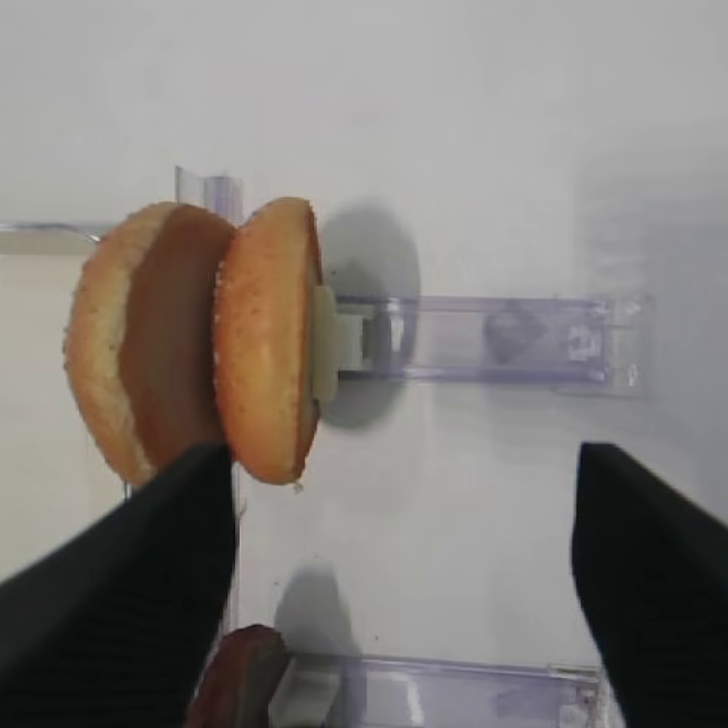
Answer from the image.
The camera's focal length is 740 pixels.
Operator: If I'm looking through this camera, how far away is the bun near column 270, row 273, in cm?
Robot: ~20.9 cm.
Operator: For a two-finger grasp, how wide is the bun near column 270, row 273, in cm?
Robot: ~2.9 cm.
